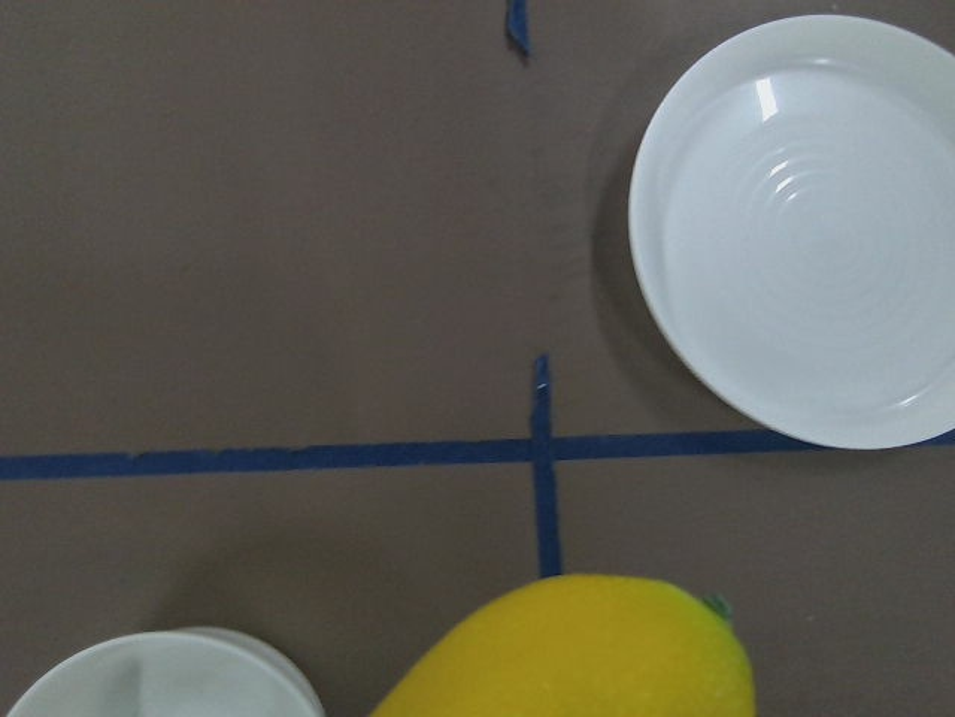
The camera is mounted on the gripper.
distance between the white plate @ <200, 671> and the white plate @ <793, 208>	12.2 inches
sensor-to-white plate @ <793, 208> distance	11.9 inches
